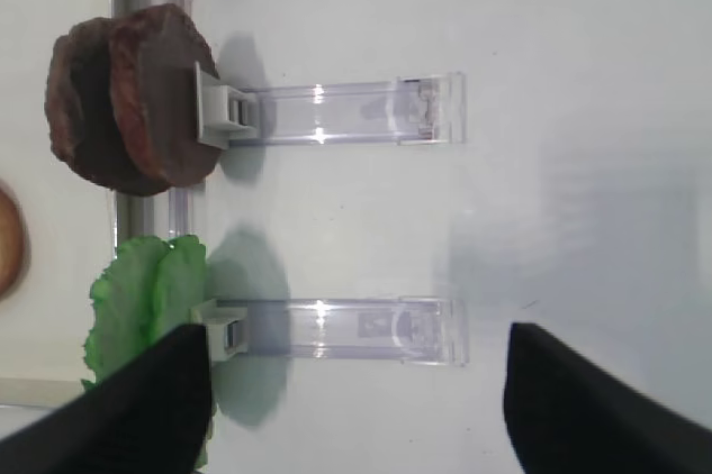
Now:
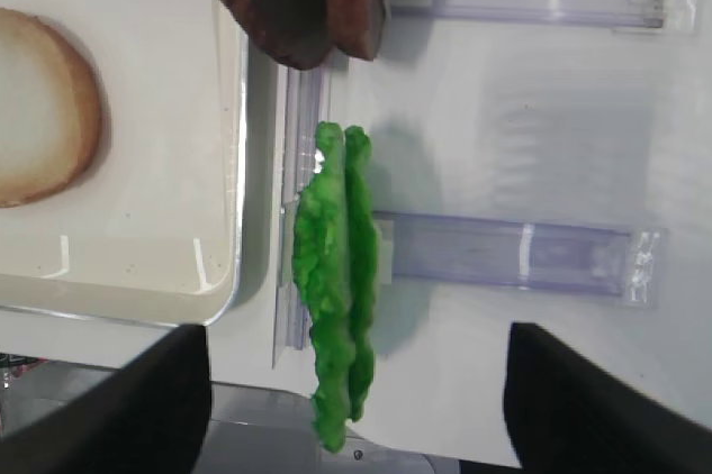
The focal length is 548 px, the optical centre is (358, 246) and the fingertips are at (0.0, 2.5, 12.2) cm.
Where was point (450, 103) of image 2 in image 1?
[284, 209]
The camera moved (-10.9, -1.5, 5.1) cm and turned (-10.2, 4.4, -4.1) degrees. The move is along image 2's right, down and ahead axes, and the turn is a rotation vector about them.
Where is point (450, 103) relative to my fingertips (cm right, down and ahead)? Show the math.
In image 1: (284, 209)
Lens distortion: small
Without the rotation = (284, 209) rotated by (10.2, -4.4, 4.1) degrees = (244, 101)
Disparity in x = 244 − 450 = -206 px
Pixels from centre = 244 − 358 = -114 px
Depth = (focal length × move right − pixels from centre × move ahead) / disparity = (548 × (-10.9) − (-114) × 5.1) / (-206) = (-5973.2 − (-581.4)) / (-206) = -5391.8 / (-206) = 26.2 cm
Right of the camera = (x − centre x) × depth / focal length = (450 − 358) × 26.2 / 548 = 4.4 cm
Down from the camera = (y − centre y) × depth / focal length = (103 − 246) × 26.2 / 548 = -6.8 cm
Offset = (right, down, depth) − fingertips = (4.4, -6.8, 26.2) − (0.0, 2.5, 12.2) = (4.4, -9.3, 14.0) cm
Between the fingers? no
